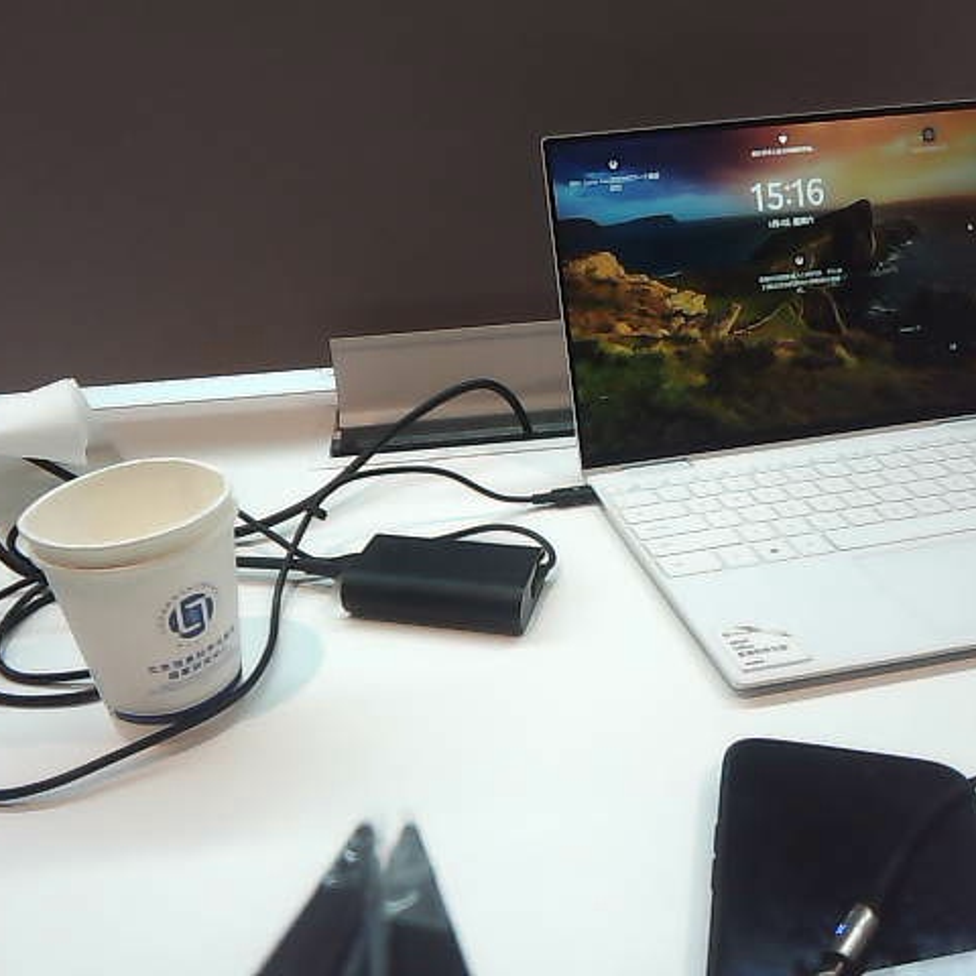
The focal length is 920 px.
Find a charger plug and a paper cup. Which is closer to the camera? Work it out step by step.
Charger plug: at (852, 934), depth ≈ 25.1 cm
Paper cup: at (147, 590), depth ≈ 33.1 cm
Compare the depths: 25.1 < 33.1
Closer to the camera: charger plug
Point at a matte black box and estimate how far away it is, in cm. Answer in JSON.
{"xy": [444, 582], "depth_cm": 42.5}
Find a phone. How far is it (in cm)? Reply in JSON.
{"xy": [828, 857], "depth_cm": 28.3}
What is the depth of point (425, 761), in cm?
34.8
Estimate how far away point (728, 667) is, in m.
0.376
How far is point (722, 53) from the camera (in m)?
0.643
